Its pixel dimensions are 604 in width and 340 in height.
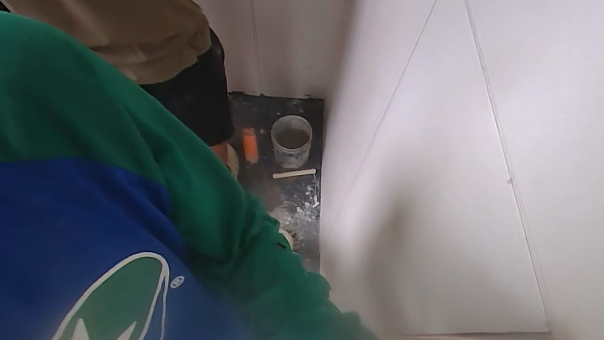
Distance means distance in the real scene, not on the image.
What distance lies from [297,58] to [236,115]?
0.475 metres

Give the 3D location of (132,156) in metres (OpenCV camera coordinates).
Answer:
(-0.102, -0.008, 0.199)

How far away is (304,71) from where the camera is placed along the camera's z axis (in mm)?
1612

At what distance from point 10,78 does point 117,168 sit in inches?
2.45

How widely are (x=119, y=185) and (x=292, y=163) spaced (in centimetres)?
138.3

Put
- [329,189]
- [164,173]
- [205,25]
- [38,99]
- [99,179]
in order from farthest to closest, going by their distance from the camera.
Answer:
[329,189]
[205,25]
[164,173]
[99,179]
[38,99]

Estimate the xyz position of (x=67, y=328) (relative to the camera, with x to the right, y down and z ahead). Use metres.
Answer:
(-0.124, 0.084, 0.174)

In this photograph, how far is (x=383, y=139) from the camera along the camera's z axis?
0.510m

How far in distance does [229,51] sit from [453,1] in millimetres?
1375

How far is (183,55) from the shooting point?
79.3cm

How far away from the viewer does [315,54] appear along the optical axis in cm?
152.1

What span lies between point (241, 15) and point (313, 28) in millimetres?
308

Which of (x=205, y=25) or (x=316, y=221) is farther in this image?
(x=316, y=221)

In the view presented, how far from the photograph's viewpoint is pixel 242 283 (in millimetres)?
307

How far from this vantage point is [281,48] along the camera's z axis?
1.527m

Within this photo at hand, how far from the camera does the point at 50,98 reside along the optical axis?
0.538 ft

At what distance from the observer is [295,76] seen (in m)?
1.646

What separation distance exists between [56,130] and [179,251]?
121 millimetres

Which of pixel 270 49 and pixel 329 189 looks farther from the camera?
pixel 270 49

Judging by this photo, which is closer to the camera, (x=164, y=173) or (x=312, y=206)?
(x=164, y=173)

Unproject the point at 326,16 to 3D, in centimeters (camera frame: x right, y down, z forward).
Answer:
(9.9, -61.6, 132.6)

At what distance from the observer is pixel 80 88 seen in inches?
6.79

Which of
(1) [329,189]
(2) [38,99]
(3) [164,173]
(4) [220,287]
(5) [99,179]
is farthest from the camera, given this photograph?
(1) [329,189]
